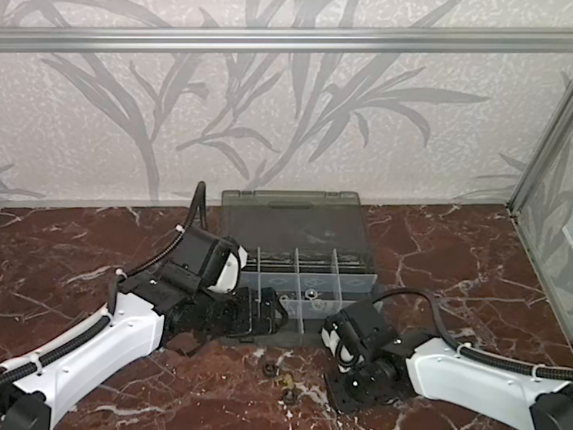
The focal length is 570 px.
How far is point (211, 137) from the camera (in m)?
1.158
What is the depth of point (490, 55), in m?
1.024
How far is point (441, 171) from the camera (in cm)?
123.6
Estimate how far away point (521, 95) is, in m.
1.083
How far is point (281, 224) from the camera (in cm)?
124.7
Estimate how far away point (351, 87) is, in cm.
106.9
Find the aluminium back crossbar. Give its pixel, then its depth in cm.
(552, 41), 96.9 cm
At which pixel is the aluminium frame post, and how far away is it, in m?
(553, 136), 1.114 m
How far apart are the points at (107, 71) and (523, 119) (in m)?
0.817
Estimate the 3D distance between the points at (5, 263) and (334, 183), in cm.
71.4
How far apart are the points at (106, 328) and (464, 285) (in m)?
0.796
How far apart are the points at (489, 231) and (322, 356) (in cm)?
48.6
